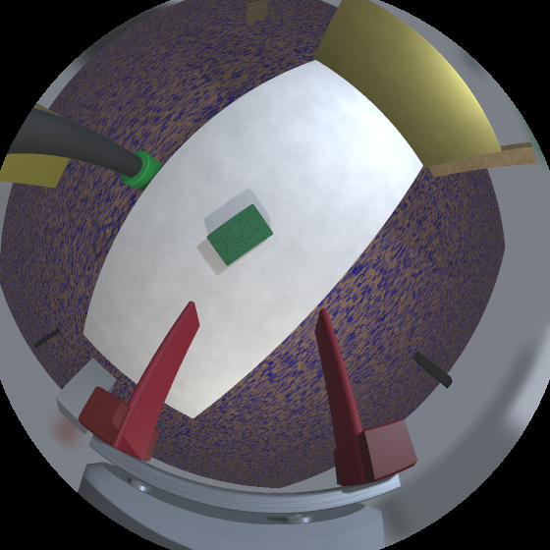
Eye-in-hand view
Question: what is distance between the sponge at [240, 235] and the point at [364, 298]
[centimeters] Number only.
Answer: 138.0

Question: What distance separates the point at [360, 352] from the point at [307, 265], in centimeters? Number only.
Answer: 157.7

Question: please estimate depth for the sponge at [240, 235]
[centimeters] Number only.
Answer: 35.1

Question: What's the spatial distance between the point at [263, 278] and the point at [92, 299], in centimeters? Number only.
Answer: 52.0

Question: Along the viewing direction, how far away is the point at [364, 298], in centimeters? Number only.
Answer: 141.8

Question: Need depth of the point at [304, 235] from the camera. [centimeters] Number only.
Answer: 39.3

